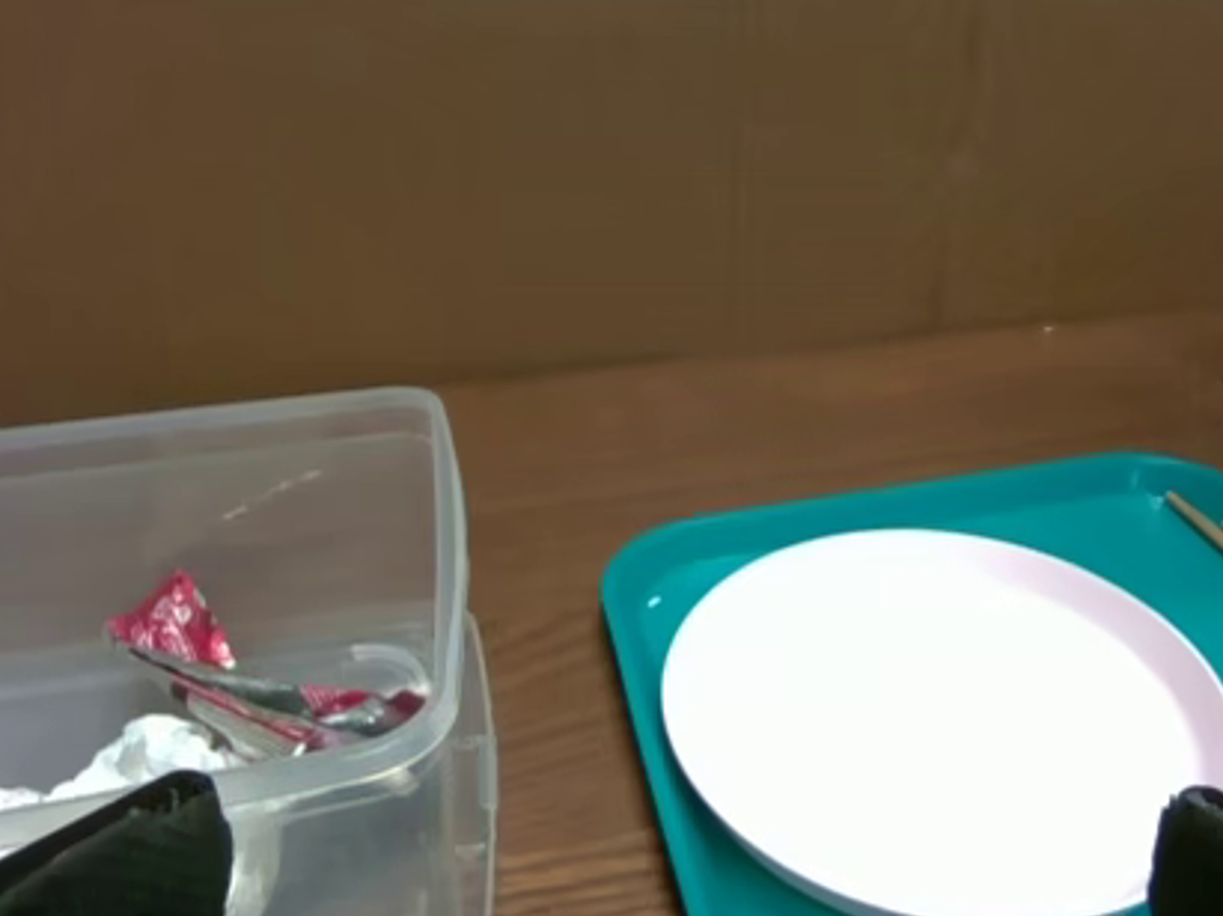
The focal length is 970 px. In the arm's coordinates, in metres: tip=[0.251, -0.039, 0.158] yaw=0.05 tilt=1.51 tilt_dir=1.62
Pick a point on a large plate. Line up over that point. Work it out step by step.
Large plate: pixel (950, 724)
Spot straight below the gripper: below the picture
Offset right in the picture ~ 0.087 m
Offset up in the picture ~ 0.184 m
Picture right, in the arm's axes = (cos(yaw), sin(yaw)) = (cos(0.05), sin(0.05)) = (0.999, 0.050)
Picture up, in the arm's axes = (-sin(yaw), cos(yaw)) = (-0.050, 0.999)
Move = offset right * picture right + offset up * picture up = 0.087 * (0.999, 0.050) + 0.184 * (-0.050, 0.999) = (0.078, 0.188) m
Goal = tip + move = (0.251, -0.039) + (0.078, 0.188) = (0.329, 0.149) m
Length of the move = sqrt(0.078**2 + 0.188**2) = 0.204 m
Lined up before the move (within 0.02 m)? 0.204 >= 0.02, so no
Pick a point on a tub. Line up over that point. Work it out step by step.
Tub: pixel (385, 631)
Spot straight below the gripper: below the picture
Offset right in the picture ~ -0.121 m
Offset up in the picture ~ 0.231 m
Picture right, in the arm's axes = (cos(yaw), sin(yaw)) = (cos(0.05), sin(0.05)) = (0.999, 0.050)
Picture up, in the arm's axes = (-sin(yaw), cos(yaw)) = (-0.050, 0.999)
Move = offset right * picture right + offset up * picture up = -0.121 * (0.999, 0.050) + 0.231 * (-0.050, 0.999) = (-0.132, 0.225) m
Goal = tip + move = (0.251, -0.039) + (-0.132, 0.225) = (0.119, 0.186) m
Length of the move = sqrt((-0.132)**2 + 0.225**2) = 0.261 m
Lined up before the move (within 0.02 m)? 0.261 >= 0.02, so no
